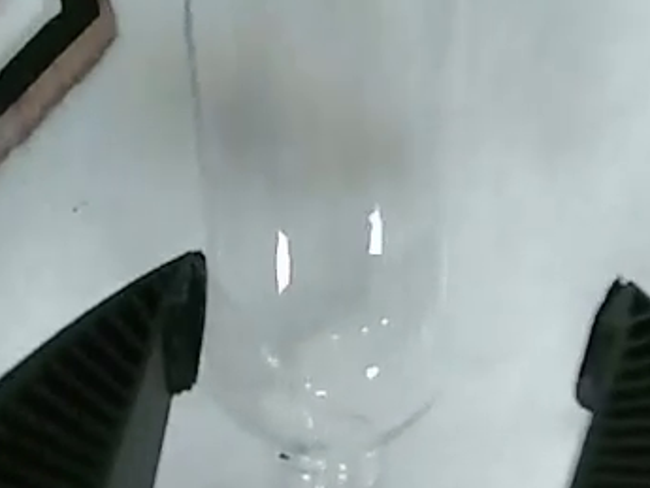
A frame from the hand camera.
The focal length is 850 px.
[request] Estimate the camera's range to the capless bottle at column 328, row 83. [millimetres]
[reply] It's 153 millimetres away.
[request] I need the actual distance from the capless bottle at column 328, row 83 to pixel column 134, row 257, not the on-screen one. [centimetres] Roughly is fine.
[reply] They're about 5 centimetres apart.
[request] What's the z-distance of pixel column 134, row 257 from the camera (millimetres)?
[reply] Looks like 158 millimetres.
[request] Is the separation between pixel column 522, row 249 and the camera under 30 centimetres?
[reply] yes
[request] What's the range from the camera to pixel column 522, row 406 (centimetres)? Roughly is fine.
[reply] It's about 16 centimetres away.
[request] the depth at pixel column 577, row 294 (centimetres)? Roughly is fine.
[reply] It's 16 centimetres away.
